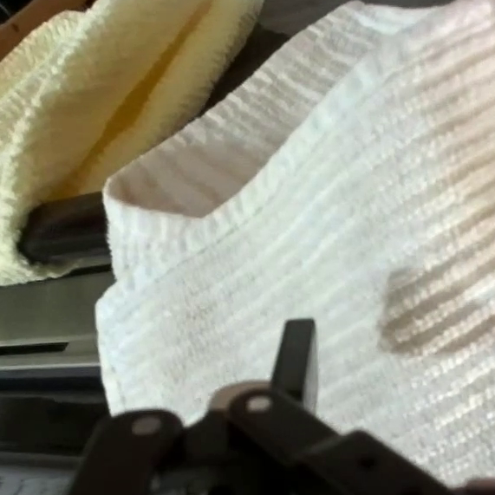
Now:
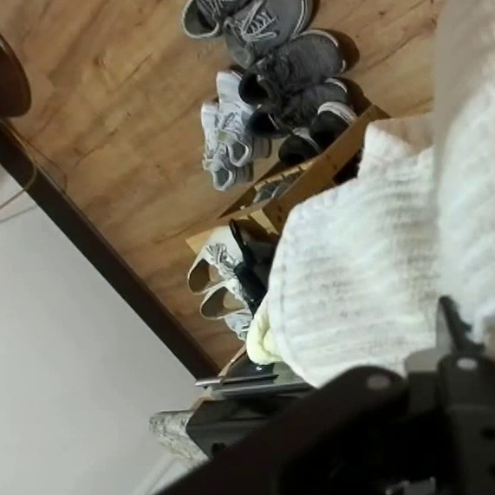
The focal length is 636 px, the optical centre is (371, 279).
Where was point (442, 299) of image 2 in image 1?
moved
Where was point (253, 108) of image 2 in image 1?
out of view
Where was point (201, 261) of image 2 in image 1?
out of view
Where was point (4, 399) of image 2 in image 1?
out of view
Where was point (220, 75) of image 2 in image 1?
out of view
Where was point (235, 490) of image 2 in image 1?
on the gripper
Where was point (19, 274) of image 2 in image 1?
out of view
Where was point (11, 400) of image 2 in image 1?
out of view
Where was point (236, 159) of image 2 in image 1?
out of view
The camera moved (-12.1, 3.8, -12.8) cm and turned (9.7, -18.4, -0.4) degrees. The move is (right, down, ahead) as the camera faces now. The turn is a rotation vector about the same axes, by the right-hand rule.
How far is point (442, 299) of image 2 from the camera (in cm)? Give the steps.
Same point in image 1: it moved, so can't triangulate
Estimated depth ≈ 15.8 cm
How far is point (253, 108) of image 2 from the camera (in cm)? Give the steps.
Same point in image 1: out of view, so can't triangulate
Estimated depth ≈ 159.4 cm
